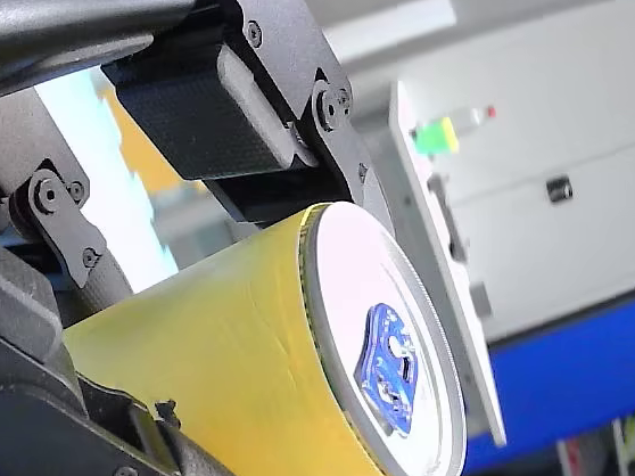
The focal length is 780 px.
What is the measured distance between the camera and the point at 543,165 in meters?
2.410

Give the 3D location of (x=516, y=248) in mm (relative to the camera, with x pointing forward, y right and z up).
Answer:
(2500, 667, -32)

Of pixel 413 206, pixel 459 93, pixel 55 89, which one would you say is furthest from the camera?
pixel 459 93

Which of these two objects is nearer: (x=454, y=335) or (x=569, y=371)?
(x=454, y=335)

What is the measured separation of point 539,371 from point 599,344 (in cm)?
24.8

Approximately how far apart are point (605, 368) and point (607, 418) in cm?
24.2

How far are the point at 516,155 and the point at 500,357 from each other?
0.715 meters

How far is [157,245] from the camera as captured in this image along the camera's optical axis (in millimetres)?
537

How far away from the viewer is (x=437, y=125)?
1.790 metres

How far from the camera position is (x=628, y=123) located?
7.674ft

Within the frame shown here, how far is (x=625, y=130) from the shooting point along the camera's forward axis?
2.348 m

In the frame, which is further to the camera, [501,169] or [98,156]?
[501,169]

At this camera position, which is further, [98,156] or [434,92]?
[434,92]

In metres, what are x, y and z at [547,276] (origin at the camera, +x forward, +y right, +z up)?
(2.526, 0.794, -0.125)

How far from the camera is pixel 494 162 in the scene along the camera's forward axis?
2.419 metres

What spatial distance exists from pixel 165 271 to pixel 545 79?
2.056 meters

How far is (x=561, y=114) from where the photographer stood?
2355 mm

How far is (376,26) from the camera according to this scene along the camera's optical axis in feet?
8.346

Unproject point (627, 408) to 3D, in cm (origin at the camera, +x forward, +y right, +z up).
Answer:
(270.5, 123.3, -65.2)

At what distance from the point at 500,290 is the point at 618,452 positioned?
122.1 centimetres

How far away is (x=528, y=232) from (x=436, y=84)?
22.78 inches

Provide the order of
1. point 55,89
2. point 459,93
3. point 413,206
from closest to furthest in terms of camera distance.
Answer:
1. point 55,89
2. point 413,206
3. point 459,93

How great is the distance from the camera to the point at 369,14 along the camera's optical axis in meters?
2.512
